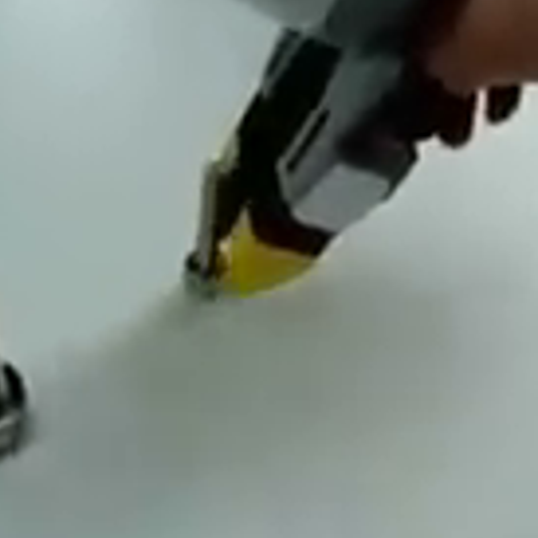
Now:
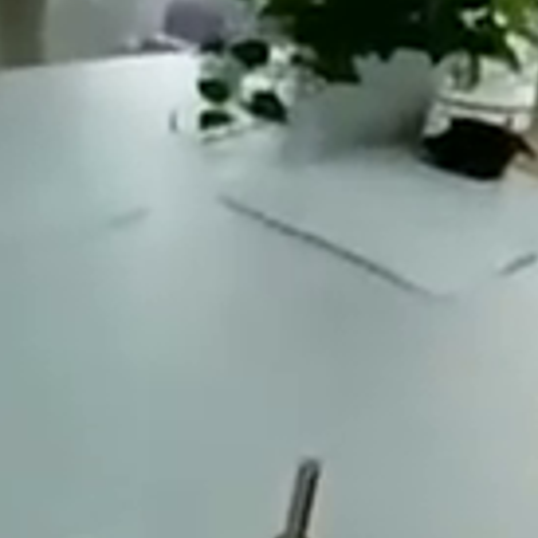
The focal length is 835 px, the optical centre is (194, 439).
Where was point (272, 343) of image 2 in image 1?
[177, 72]
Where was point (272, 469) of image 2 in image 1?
[182, 181]
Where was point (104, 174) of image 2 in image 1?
out of view
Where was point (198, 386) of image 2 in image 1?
[99, 120]
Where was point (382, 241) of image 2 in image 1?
out of view
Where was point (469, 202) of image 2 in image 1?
out of view
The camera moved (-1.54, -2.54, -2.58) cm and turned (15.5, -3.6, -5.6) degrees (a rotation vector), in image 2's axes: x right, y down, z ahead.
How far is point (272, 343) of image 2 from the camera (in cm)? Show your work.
Same point in image 1: (177, 72)
Lens distortion: too large to triangulate
Depth by eye ≈ 54.8 cm
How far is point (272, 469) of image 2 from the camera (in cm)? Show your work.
Same point in image 1: (182, 181)
Lens distortion: too large to triangulate
Depth by eye ≈ 43.8 cm
